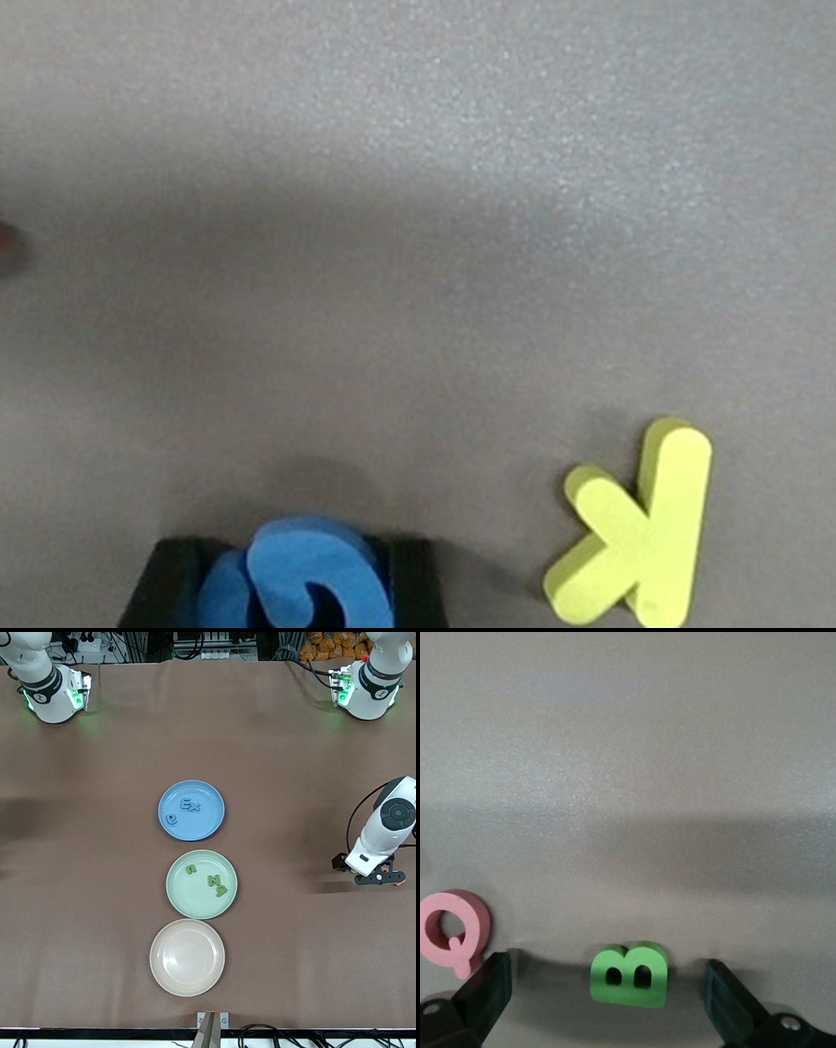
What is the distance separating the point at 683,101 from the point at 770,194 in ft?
0.07

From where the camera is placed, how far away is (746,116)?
15.0cm

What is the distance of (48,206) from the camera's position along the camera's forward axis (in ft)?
0.48

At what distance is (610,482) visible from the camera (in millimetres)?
150

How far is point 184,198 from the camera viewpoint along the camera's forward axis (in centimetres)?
14.6

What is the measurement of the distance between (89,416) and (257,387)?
0.03 metres

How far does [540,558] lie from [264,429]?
0.163ft

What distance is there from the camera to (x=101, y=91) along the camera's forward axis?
14.3cm

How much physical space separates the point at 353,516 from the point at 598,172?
0.07m

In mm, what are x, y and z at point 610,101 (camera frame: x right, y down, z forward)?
(30, -34, 149)

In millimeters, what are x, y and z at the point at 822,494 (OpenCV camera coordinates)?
(65, 29, 160)

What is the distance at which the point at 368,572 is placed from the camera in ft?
0.48

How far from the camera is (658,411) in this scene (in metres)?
0.16

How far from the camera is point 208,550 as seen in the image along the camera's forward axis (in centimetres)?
15.5

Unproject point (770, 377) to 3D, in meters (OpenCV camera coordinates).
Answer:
(0.056, 0.010, 0.157)

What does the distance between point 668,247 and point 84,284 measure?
0.09 meters

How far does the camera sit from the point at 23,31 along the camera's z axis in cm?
14.1

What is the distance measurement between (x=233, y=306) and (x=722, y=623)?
96 millimetres
